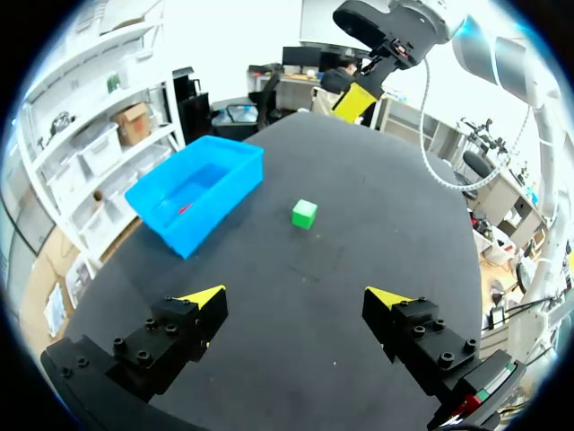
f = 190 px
For point <239, 152> and point <327, 341>, which is farther from the camera?
=> point <239, 152>
For point <449, 204> and point <221, 349>, which is farther from the camera?
=> point <449, 204>
For point <327, 364> and point <208, 319>, which is farther from the camera?
=> point <327, 364>
Check whether the distance from the camera to point <357, 244> exceeds 10 cm.
=> yes
In the actual world, point <357, 244> is how far from point <449, 204>?
=> 34.7 cm
What's the straight distance from point <327, 364> over to point <221, 349>?
=> 12.5 cm
